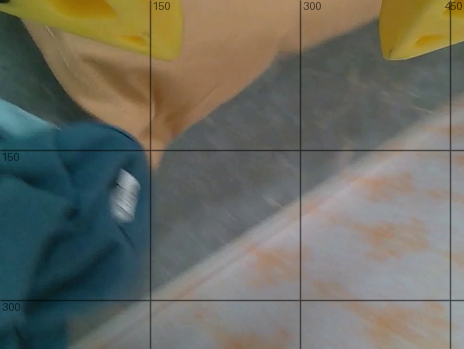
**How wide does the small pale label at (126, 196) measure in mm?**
11 millimeters

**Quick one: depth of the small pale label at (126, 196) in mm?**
156 millimeters

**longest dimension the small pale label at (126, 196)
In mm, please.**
21 millimeters

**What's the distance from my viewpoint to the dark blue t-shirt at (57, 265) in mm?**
138 millimeters

